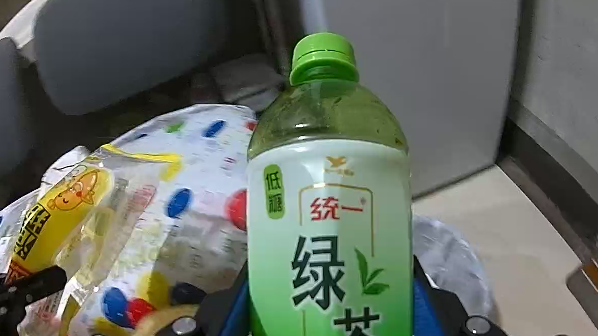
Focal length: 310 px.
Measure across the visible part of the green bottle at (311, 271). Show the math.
Real span ~ 5.2 cm
Edges: (248, 273), (412, 268)
Span in the image = sqrt((412 - 248)**2 + (273 - 268)**2) = 164 px
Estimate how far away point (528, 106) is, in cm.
78.1
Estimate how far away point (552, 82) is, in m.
0.655
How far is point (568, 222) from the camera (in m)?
0.733
